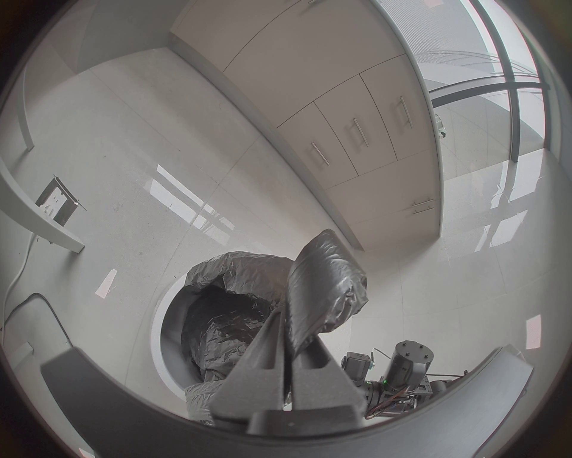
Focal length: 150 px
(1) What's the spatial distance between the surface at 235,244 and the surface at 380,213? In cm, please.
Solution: Around 92.8 centimetres.
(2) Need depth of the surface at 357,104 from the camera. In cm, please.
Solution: Around 49.6 centimetres.
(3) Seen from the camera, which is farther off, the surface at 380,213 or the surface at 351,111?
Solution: The surface at 380,213.
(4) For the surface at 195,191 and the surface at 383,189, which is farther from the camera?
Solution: The surface at 383,189.
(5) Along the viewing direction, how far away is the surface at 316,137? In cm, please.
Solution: Around 66.4 centimetres.
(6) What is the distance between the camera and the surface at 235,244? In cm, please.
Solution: Around 50.0 centimetres.
